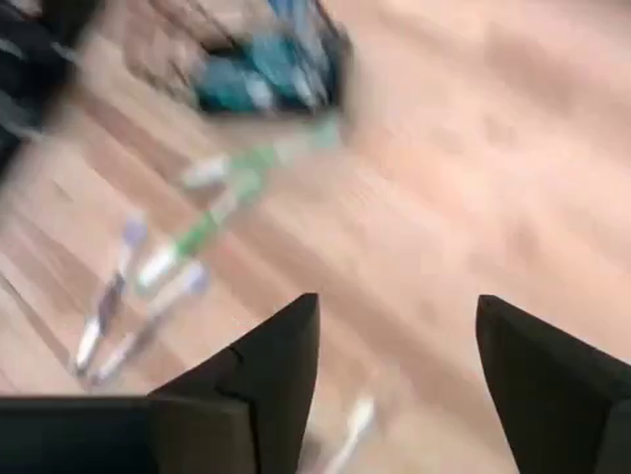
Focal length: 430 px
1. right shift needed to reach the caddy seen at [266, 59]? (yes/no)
no
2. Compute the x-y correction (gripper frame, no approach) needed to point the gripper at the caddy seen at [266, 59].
97 mm left; 72 mm up
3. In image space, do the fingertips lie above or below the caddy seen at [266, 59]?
below
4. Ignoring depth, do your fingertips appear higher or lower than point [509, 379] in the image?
higher
